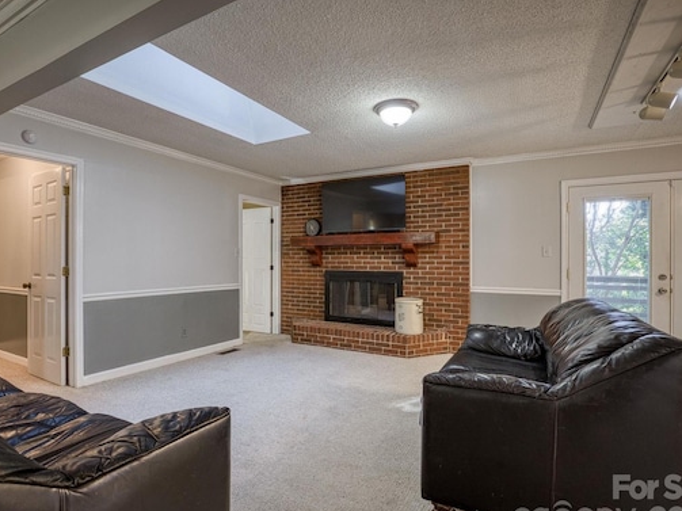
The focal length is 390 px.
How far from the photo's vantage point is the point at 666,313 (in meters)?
3.97

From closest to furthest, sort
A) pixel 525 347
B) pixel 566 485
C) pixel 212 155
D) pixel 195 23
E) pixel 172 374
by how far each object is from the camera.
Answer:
pixel 566 485 < pixel 195 23 < pixel 525 347 < pixel 172 374 < pixel 212 155

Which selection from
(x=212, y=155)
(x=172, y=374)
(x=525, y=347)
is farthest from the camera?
(x=212, y=155)

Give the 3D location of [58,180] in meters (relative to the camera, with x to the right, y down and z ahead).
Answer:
(-2.54, -0.67, 3.39)

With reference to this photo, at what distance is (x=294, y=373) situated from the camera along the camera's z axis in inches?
150

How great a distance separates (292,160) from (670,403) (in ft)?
13.2

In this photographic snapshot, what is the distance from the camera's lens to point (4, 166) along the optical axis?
4.10 metres

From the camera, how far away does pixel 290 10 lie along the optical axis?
1891 millimetres

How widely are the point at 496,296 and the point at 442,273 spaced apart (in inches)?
26.2

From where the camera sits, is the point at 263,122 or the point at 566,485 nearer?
the point at 566,485

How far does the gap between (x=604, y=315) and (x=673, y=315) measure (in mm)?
2613

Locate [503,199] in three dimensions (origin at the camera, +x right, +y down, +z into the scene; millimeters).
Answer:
(1866, -637, 4661)

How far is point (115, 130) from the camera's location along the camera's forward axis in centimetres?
348

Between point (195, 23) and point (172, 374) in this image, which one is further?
point (172, 374)

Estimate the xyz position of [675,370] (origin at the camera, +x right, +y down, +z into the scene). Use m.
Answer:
(1.09, 0.38, 1.34)

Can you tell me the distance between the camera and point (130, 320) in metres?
3.71

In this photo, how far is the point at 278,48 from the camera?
86.9 inches

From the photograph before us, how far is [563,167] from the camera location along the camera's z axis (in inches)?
174

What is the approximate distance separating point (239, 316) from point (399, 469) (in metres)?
3.37

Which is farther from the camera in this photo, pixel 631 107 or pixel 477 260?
pixel 477 260

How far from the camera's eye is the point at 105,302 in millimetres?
3508

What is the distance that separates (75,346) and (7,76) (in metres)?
2.32

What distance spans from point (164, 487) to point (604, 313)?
2.20 m
